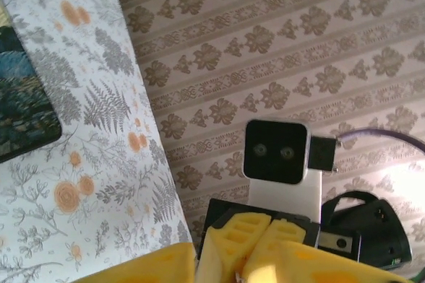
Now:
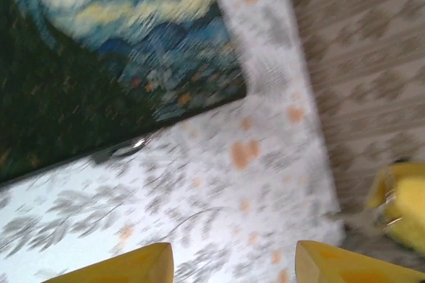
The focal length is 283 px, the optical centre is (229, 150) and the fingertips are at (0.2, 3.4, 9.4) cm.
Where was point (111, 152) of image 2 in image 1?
out of view
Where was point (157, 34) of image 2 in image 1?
out of view
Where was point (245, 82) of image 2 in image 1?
[61, 119]
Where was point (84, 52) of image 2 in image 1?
out of view
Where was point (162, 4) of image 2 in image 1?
out of view
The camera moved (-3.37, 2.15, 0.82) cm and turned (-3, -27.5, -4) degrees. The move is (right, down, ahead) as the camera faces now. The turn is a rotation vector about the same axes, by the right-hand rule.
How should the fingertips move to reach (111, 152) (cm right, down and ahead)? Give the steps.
Same point in image 1: out of view, so can't triangulate
Estimated depth ≈ 22.8 cm
Right of the camera = (x − centre x) × depth ÷ focal length = (111 − 229) × 22.8 ÷ 283 = -9.5 cm
Down from the camera = (y − centre y) × depth ÷ focal length = (152 − 150) × 22.8 ÷ 283 = 0.2 cm
Offset = (right, down, depth) − fingertips = (-9.5, 0.2, 22.8) − (0.2, 3.4, 9.4) = (-9.7, -3.2, 13.4) cm
Between the fingers? no
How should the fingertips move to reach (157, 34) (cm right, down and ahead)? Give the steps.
Same point in image 1: out of view, so can't triangulate
Estimated depth ≈ 19.0 cm
Right of the camera = (x − centre x) × depth ÷ focal length = (157 − 229) × 19.0 ÷ 283 = -4.8 cm
Down from the camera = (y − centre y) × depth ÷ focal length = (34 − 150) × 19.0 ÷ 283 = -7.8 cm
Offset = (right, down, depth) − fingertips = (-4.8, -7.8, 19.0) − (0.2, 3.4, 9.4) = (-5.0, -11.2, 9.6) cm
Between the fingers? no
